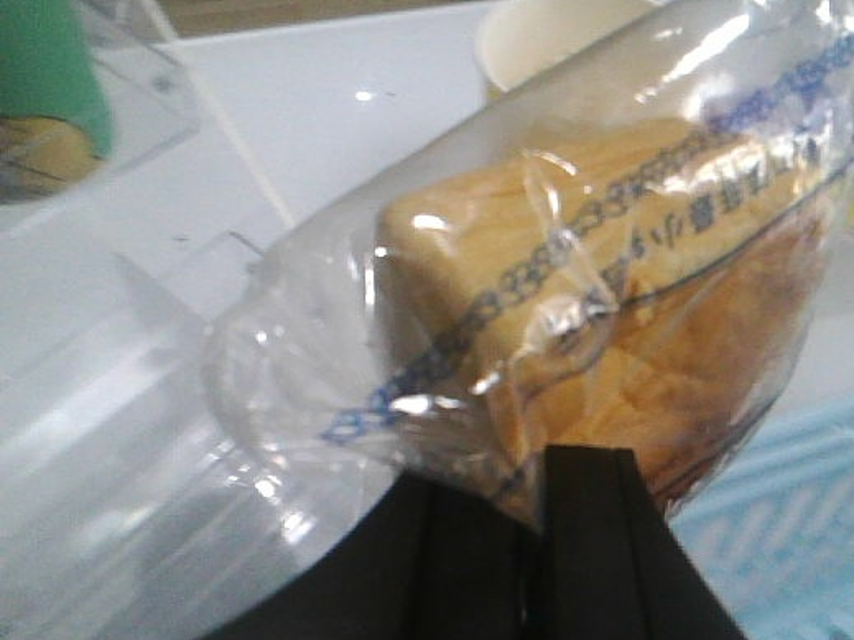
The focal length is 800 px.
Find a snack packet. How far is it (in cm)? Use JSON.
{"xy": [589, 267], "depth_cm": 12.9}
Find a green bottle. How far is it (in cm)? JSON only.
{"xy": [56, 125], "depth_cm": 29.0}
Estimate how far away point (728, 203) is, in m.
0.144
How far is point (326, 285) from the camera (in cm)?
13.3
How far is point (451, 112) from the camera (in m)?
0.656
